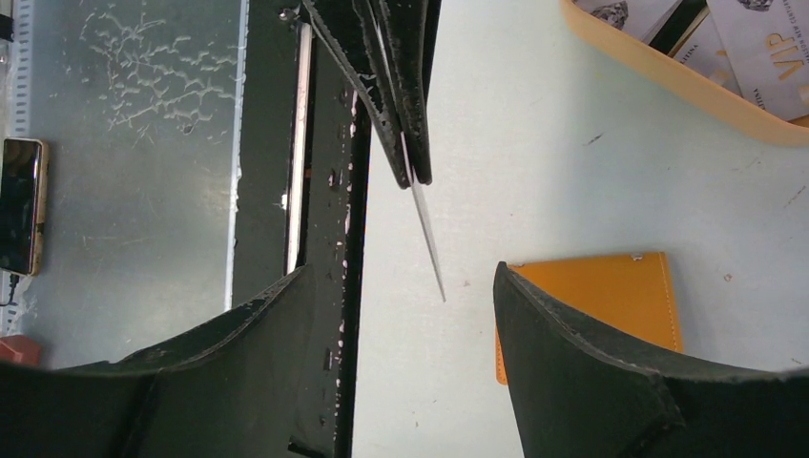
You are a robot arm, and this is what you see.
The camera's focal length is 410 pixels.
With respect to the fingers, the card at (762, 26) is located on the right.
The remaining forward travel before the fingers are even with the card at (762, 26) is 6 in.
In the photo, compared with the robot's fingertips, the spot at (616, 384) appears lower.
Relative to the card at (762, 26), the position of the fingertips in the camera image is lower.
